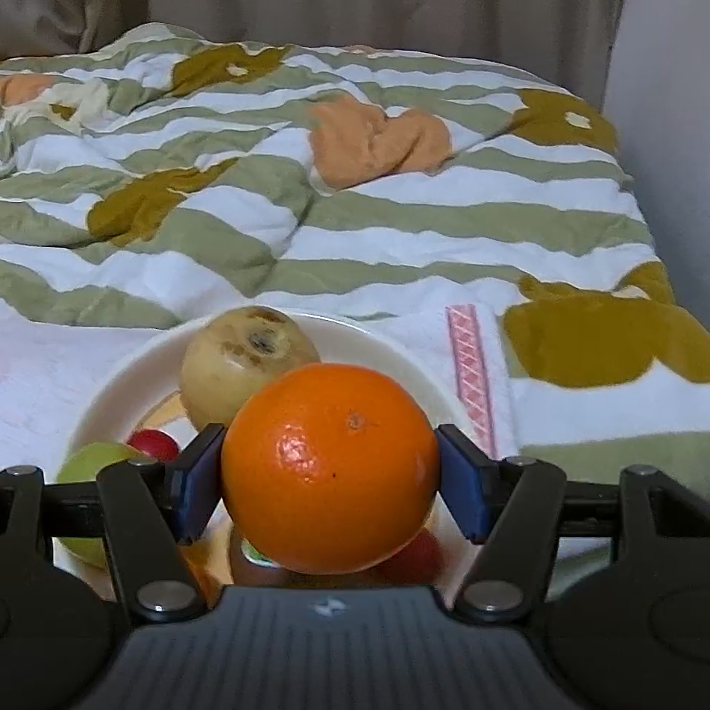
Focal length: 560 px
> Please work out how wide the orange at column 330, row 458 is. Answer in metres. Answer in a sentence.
My estimate is 0.050 metres.
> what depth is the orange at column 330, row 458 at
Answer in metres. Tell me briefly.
About 0.115 metres.
